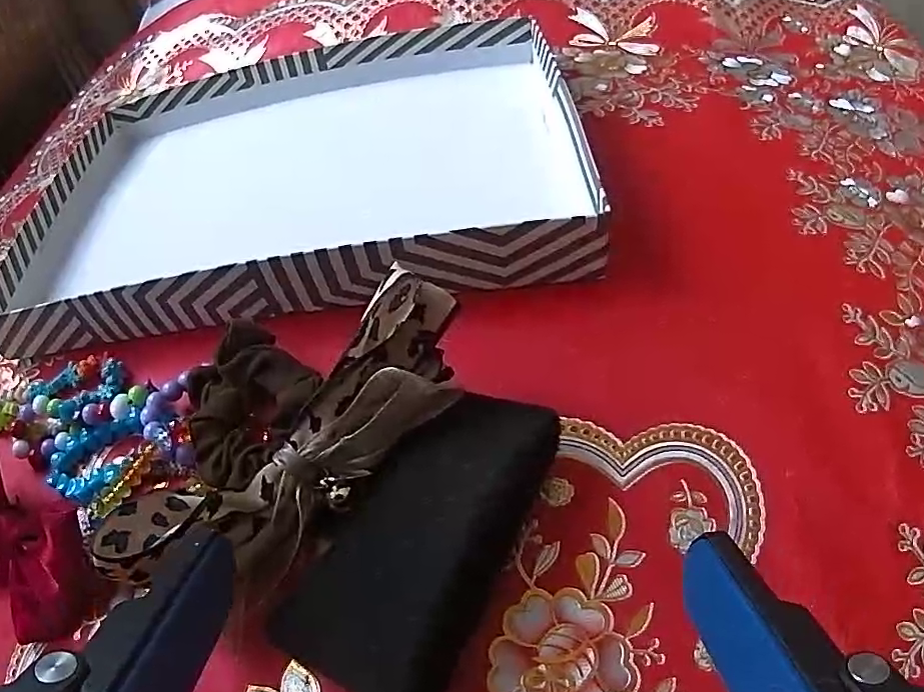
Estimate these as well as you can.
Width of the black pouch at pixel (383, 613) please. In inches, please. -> 2.0 in
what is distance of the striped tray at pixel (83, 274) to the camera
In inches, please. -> 12.9 in
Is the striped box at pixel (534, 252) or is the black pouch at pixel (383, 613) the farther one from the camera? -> The striped box
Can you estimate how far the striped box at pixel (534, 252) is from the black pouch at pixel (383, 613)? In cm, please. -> 15.2 cm
